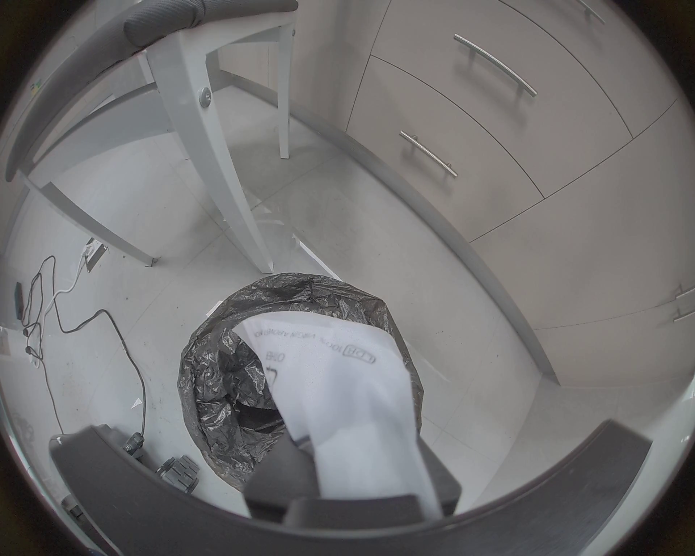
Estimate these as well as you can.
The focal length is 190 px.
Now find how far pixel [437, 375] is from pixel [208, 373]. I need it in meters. Estimated: 0.520 meters.
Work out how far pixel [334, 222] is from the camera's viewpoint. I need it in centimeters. Approximately 48.4 centimeters.
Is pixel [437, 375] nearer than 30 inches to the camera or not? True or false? True
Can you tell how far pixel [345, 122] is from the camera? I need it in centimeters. The camera is 41.3 centimeters from pixel [345, 122].
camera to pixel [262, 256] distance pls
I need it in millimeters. 314 millimeters, roughly.
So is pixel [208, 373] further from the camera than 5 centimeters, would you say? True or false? True
